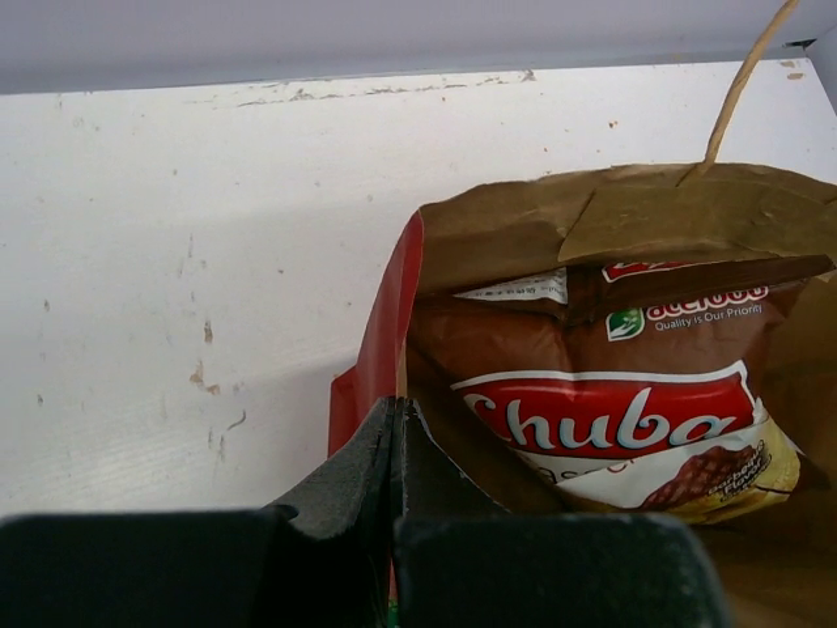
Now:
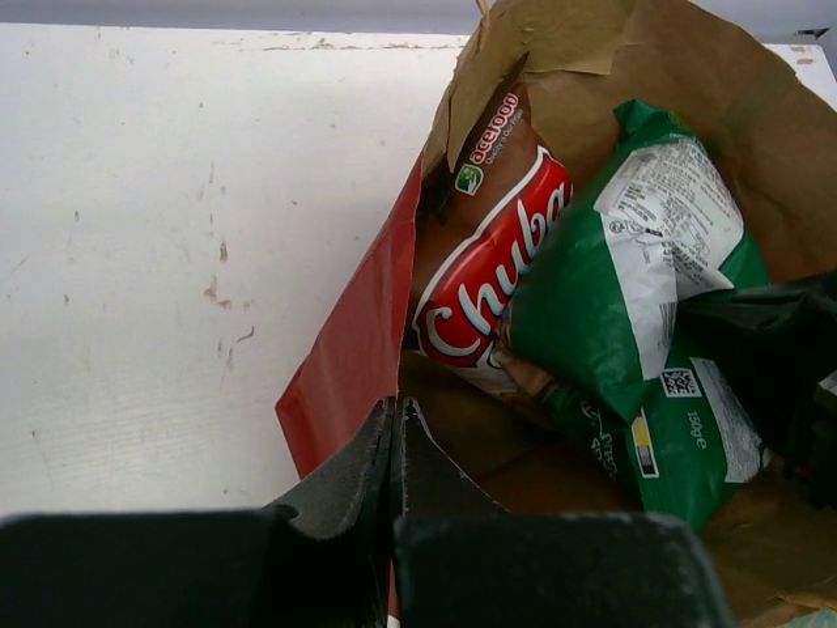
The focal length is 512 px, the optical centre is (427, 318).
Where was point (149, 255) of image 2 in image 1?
[128, 343]
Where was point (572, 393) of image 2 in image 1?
hidden
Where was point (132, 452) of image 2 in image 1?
hidden
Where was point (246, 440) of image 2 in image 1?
hidden
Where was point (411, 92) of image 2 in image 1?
[397, 140]
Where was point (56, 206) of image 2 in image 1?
[23, 296]
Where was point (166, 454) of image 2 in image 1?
hidden
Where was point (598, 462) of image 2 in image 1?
hidden
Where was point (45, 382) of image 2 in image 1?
[20, 495]
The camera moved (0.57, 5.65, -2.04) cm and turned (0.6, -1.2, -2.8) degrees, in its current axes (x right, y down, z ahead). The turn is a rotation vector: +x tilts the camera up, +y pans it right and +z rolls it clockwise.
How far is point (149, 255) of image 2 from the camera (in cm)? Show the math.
Match in image 1: (128, 343)
Lens distortion: small
Without the rotation = (128, 343) rotated by (-0.6, 1.2, 2.8) degrees = (141, 334)
Disparity in y = 334 - 255 = 79 px
Pixels from centre = 334 - 318 = 16 px
Depth = (focal length · move down - pixels from centre · move ahead) / disparity = (512 · 5.65 - 16 · (-2.04)) / 79 = (2892.8 - (-32.64)) / 79 = 2925.44 / 79 = 37.0 cm
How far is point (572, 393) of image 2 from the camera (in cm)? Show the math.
Match in image 1: hidden, so can't triangulate
Depth by eye ≈ 22.0 cm
